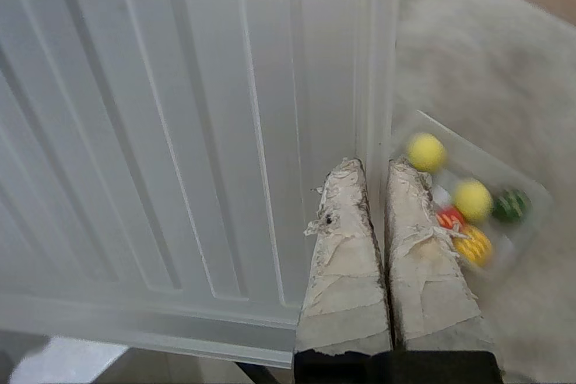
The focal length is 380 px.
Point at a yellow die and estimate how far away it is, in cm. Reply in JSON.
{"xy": [473, 245], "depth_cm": 62.3}
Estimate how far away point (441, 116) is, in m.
0.755
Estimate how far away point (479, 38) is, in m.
0.808
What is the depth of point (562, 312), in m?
0.618
